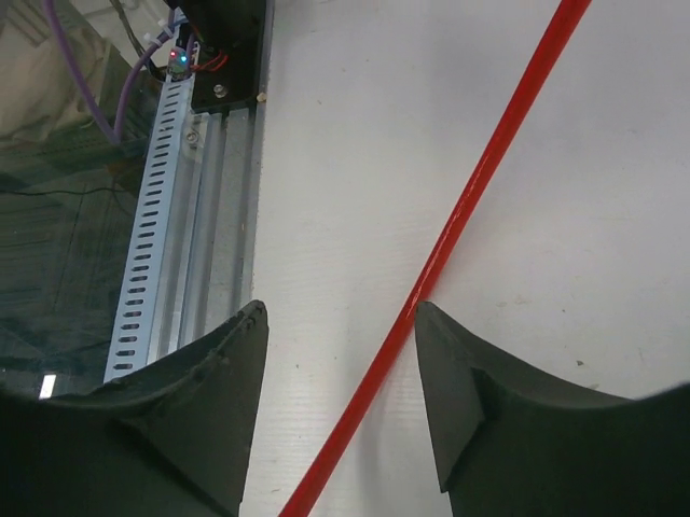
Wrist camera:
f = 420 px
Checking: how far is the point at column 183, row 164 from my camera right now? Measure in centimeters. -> Around 41 cm.
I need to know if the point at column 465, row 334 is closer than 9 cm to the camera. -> No.
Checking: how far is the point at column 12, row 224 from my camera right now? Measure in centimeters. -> Around 44 cm.
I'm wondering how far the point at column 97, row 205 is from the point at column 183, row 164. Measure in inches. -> Around 4 in.
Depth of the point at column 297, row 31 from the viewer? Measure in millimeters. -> Around 436 mm.
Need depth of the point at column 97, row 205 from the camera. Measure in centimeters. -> Around 42 cm.
